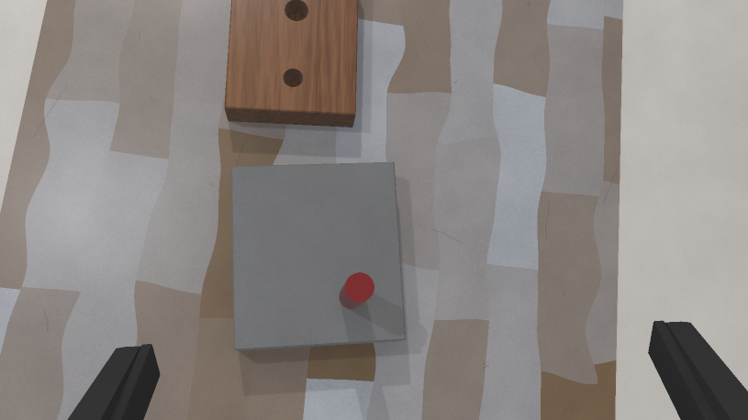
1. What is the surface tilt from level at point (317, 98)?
0°
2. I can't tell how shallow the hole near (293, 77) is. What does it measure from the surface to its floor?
1.4cm
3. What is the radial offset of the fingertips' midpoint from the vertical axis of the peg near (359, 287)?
2.2cm
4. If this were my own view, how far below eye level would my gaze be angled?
77°
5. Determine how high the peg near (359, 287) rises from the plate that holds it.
3.6cm
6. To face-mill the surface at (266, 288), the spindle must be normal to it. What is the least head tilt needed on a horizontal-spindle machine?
90°
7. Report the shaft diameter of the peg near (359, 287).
1.0cm
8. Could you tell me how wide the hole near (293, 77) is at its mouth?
0.8cm
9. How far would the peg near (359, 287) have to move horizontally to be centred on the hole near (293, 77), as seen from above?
9.3cm
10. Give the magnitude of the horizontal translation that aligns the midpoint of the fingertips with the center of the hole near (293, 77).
11.3cm
